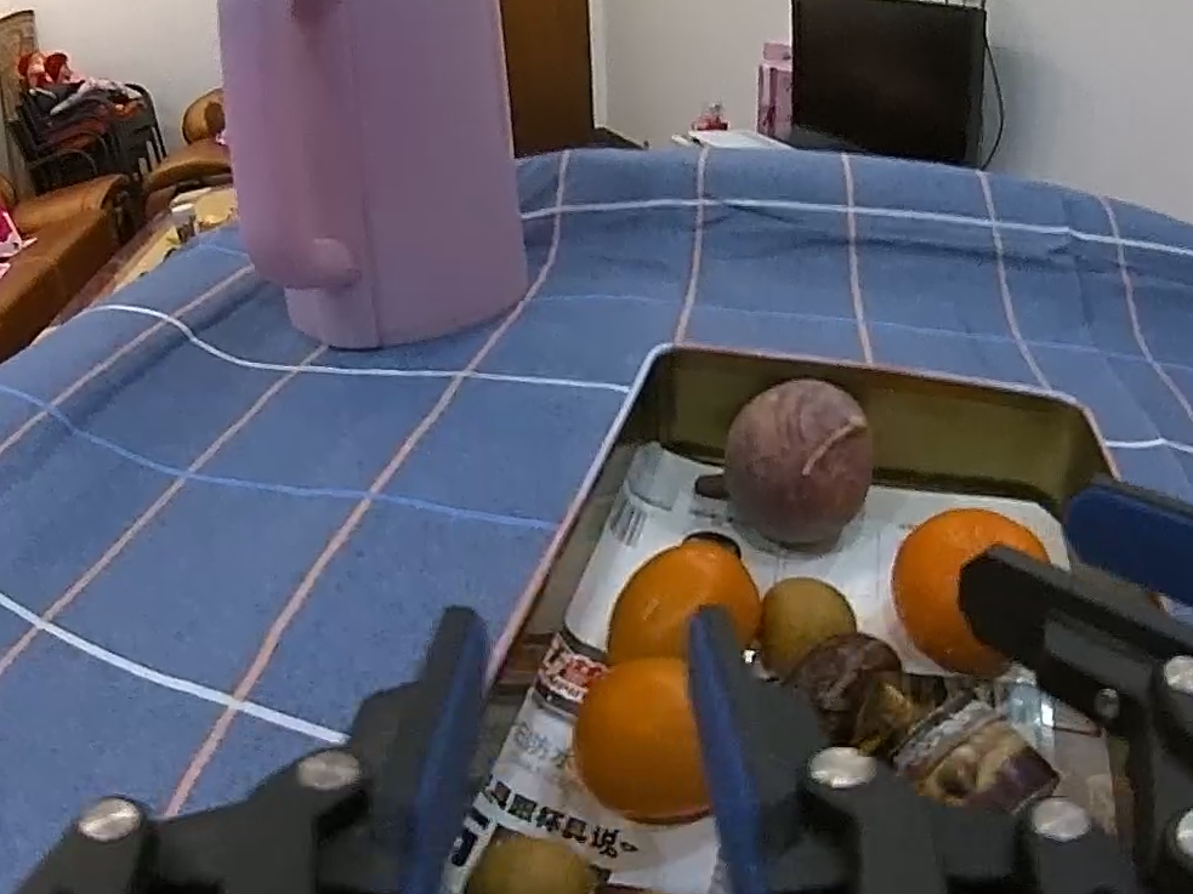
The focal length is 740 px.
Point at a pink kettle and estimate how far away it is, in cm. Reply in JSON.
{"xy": [364, 85], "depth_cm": 29.2}
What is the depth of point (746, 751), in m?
0.080
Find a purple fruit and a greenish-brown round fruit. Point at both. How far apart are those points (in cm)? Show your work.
Purple fruit: pixel (796, 440), depth ≈ 19.8 cm
Greenish-brown round fruit: pixel (802, 610), depth ≈ 17.1 cm
Gap across the image ≈ 4.2 cm
Depth gap = 19.8 − 17.1 = 2.7 cm
Distance = √(gap across the image² + depth gap²) = √(4.2² + 2.7²) = 5.0 cm
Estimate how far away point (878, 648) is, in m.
0.145
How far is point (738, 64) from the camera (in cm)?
256.2
